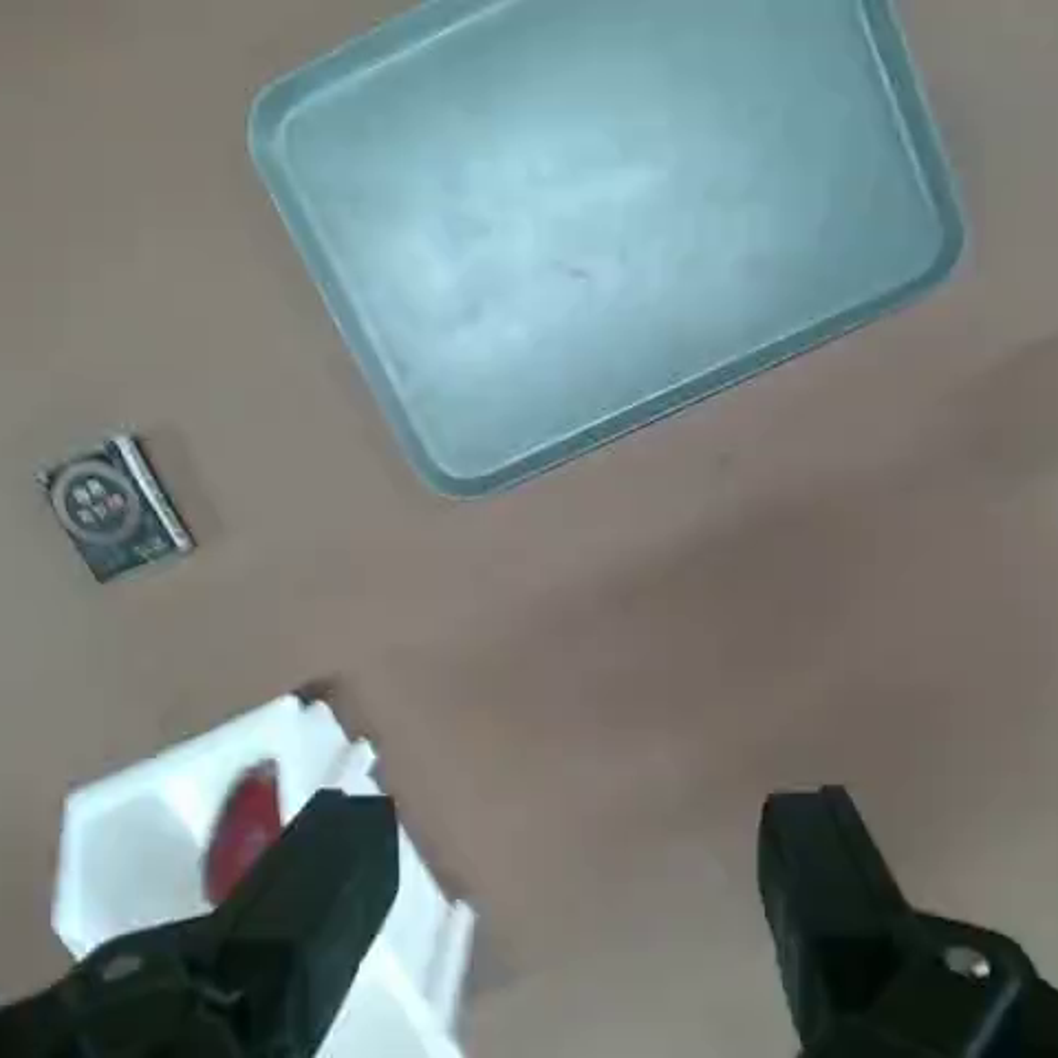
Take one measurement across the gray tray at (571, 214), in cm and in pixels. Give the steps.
True span ≈ 35.3 cm
Edges: (331, 307), (902, 45)
Span in the image = √((902 − 331)² + (307 − 45)²) = 628 px
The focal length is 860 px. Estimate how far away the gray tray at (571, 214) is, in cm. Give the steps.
Depth = focal length × true span ÷ span in the image = 860 × 35.3 ÷ 628 = 48.3 cm
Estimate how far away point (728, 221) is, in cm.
48.8
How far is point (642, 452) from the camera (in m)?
0.52
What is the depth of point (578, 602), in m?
0.54
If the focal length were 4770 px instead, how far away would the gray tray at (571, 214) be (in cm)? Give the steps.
Depth = focal length × true span ÷ span in the image = 4770 × 35.3 ÷ 628 = 268.1 cm
